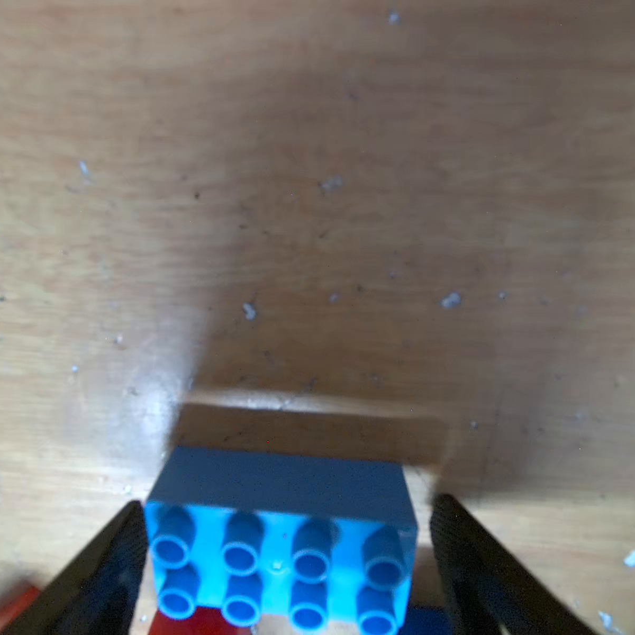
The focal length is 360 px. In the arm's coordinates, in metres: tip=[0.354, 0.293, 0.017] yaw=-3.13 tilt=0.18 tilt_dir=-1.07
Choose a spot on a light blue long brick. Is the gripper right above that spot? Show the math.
Light blue long brick: at (283, 561)
Going straight down, the gripper lands at: (282, 518)
Gap right in the image ~ 0.002 m
Gap up in the image ~ -0.001 m
Image right, in the arm's axes = (cos(yaw), sin(yaw)) = (cos(-3.13), sin(-3.13)) = (-1.000, -0.012)
Image up, in the arm's axes = (-sin(yaw), cos(yaw)) = (0.012, -1.000)
Move = gap right * image right + gap up * image up = 0.002 * (-1.000, -0.012) + (-0.001) * (0.012, -1.000) = (-0.002, 0.001) m
New position = tip + move = (0.354, 0.293) + (-0.002, 0.001) = (0.352, 0.294) m
Length of the move = sqrt((-0.002)**2 + 0.001**2) = 0.002 m
Lined up (within 0.02 m)? 0.002 < 0.02, so yes
